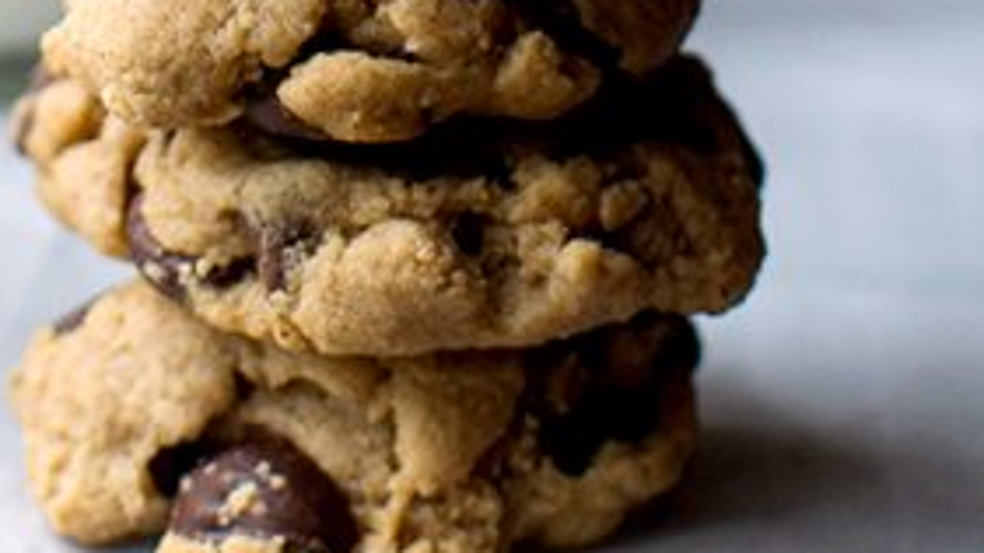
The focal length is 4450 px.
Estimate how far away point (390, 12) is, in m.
0.398
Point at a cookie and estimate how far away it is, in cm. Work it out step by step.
Pixel: (421, 218)
Edge pixels: (43, 197), (758, 218)
Apparent size = √((758 − 43)² + (218 − 197)²) = 715 px
Actual size ≈ 6.5 cm
Distance from the camera = focal length × actual size ÷ apparent size = 4450 × 6.5 ÷ 715 = 40.5 cm
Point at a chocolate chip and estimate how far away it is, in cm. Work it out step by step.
Pixel: (264, 502)
Edge pixels: (180, 488), (351, 516)
Apparent size = √((351 − 180)² + (516 − 488)²) = 173 px
Actual size ≈ 1.6 cm
Distance from the camera = focal length × actual size ÷ apparent size = 4450 × 1.6 ÷ 173 = 41.2 cm
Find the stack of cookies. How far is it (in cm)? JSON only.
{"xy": [344, 78], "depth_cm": 39.5}
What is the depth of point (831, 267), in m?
0.492
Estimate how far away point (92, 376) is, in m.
0.425
